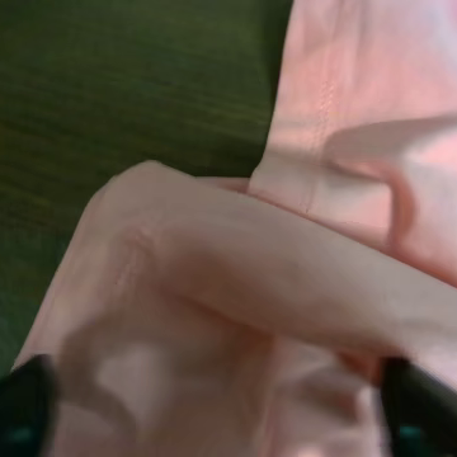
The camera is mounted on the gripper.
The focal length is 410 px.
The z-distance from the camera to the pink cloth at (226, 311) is 4.8 in.
